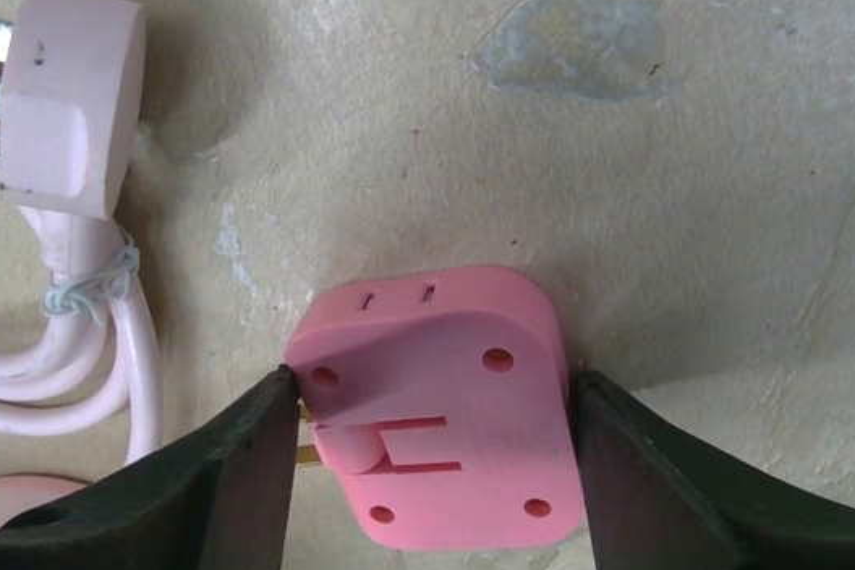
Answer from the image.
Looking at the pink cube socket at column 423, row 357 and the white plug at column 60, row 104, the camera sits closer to the white plug.
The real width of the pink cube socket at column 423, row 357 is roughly 0.053 metres.
